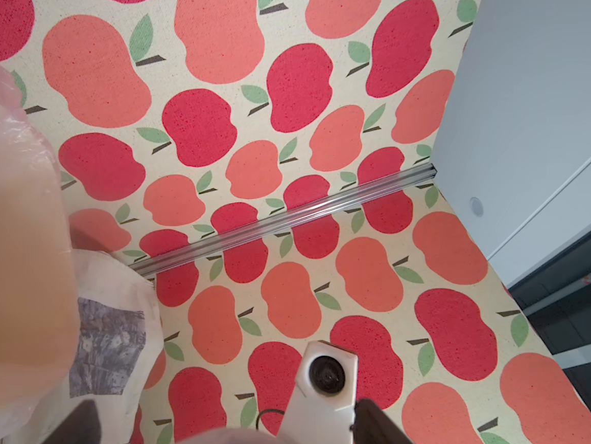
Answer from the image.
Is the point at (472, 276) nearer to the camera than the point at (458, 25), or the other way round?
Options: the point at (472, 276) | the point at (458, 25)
the point at (458, 25)
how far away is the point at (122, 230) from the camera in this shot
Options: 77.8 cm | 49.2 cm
77.8 cm
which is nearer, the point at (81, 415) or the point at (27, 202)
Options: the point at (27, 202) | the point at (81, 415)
the point at (81, 415)
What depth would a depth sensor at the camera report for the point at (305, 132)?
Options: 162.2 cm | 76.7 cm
76.7 cm
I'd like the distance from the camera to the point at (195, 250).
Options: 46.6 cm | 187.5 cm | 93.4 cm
93.4 cm
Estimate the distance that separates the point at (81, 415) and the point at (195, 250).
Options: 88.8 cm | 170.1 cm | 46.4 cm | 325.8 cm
88.8 cm
